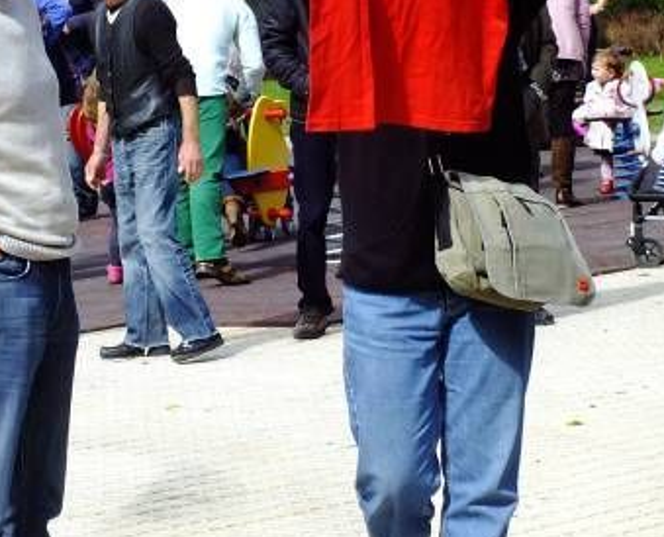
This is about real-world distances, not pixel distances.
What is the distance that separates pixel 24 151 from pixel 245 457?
369cm

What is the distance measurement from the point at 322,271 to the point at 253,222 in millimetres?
4674

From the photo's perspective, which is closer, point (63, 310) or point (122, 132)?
point (63, 310)

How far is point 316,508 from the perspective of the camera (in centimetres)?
845

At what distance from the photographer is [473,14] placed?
5.78 meters

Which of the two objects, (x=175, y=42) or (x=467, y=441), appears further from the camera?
(x=175, y=42)

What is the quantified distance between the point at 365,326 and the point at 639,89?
12883 millimetres

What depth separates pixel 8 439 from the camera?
5859 mm

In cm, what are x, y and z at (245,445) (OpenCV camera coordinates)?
(-32, 67, 968)

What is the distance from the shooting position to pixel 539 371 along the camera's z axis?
11022 mm

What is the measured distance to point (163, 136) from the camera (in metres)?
11.8

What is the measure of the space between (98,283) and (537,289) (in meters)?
9.69

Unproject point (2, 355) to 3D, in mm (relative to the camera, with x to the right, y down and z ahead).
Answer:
(-748, 198, 5846)

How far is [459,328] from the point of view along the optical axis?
582 cm

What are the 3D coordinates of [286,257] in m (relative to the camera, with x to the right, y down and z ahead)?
(-0.28, -0.07, 16.12)

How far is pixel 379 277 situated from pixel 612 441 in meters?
3.72

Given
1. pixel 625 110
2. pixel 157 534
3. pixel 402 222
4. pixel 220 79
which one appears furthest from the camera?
pixel 625 110

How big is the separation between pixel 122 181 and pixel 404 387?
6308 mm

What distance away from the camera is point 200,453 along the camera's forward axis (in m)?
9.58

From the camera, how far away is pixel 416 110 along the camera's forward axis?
18.8ft

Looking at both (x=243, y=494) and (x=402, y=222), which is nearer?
(x=402, y=222)

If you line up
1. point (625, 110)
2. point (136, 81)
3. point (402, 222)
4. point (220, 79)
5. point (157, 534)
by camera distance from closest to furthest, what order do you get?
point (402, 222), point (157, 534), point (136, 81), point (220, 79), point (625, 110)

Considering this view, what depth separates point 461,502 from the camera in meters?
5.84
